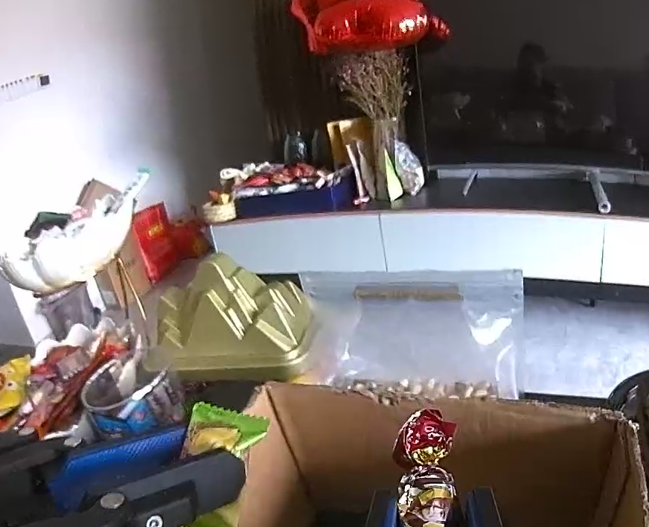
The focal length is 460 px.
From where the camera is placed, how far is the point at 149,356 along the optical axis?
1.584 ft

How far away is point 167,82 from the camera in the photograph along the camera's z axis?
2714 millimetres

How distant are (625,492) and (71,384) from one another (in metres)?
0.516

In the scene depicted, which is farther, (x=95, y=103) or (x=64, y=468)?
(x=95, y=103)

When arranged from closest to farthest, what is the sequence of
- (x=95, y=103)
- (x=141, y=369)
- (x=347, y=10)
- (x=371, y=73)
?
1. (x=141, y=369)
2. (x=347, y=10)
3. (x=371, y=73)
4. (x=95, y=103)

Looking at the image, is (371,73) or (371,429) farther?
(371,73)

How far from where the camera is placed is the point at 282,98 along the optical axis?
1.735 meters

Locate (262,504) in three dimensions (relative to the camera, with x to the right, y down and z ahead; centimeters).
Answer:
(-4.9, 15.8, 27.9)

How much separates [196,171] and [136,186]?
260.4 centimetres

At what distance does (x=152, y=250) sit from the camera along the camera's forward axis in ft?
8.066

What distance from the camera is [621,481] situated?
185 millimetres

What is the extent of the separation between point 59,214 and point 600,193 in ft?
4.234

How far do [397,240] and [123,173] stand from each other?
6.119ft

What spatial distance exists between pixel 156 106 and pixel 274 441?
282.8 centimetres

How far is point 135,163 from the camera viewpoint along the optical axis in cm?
255.1

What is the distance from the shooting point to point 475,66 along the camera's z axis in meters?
1.324

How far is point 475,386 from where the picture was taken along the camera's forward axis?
38.7 centimetres

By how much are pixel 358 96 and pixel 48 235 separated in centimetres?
120.4

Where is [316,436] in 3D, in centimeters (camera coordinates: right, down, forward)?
(-0.8, 11.8, 30.2)

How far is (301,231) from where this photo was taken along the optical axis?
146.1cm

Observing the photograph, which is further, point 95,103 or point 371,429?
point 95,103

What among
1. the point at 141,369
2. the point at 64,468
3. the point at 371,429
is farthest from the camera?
the point at 141,369

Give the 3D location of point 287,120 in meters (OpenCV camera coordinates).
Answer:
(-0.164, -0.569, 1.759)
